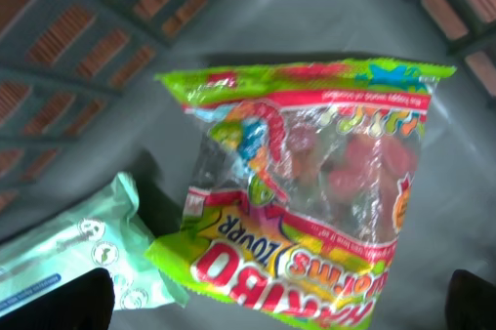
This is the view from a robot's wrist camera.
Using clock directions with 12 straight ahead, is the colourful snack bag at <334, 141> nearer 3 o'clock or 9 o'clock for someone in front of the camera facing it?
9 o'clock

Which way does the colourful snack bag at <334, 141> travel if it's shoved inward, toward the photo's middle, right or left?
left

